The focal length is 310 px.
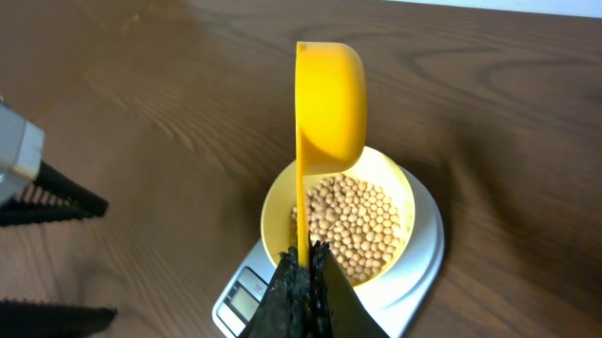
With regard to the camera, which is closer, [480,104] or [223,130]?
[480,104]

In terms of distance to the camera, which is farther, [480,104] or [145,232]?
[145,232]

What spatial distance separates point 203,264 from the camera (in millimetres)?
348

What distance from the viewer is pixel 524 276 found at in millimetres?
241

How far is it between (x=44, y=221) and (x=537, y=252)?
0.386 meters

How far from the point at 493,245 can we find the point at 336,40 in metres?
0.344

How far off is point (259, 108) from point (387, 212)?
26.0 centimetres

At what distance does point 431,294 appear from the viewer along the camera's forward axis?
25.7 cm

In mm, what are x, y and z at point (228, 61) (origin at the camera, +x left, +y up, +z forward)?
(125, 187, 532)

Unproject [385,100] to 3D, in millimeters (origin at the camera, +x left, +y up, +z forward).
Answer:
(-102, 84, 374)

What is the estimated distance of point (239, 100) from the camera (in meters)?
0.469

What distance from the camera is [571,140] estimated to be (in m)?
0.279

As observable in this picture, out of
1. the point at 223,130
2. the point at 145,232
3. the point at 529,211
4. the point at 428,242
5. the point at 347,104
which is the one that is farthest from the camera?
the point at 223,130

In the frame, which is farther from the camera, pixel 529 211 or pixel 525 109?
pixel 525 109

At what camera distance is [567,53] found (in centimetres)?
32.1

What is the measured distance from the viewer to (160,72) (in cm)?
59.5

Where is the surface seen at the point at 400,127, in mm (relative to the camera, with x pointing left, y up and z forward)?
(-112, 47, 347)

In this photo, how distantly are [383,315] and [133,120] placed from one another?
51.5cm

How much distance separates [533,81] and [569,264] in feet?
0.618

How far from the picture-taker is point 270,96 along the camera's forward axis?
0.449 meters

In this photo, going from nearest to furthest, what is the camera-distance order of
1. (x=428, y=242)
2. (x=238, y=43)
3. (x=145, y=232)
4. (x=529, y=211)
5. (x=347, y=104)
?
1. (x=347, y=104)
2. (x=428, y=242)
3. (x=529, y=211)
4. (x=145, y=232)
5. (x=238, y=43)

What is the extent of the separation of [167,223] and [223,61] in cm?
29.8

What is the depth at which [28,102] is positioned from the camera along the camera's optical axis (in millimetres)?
685
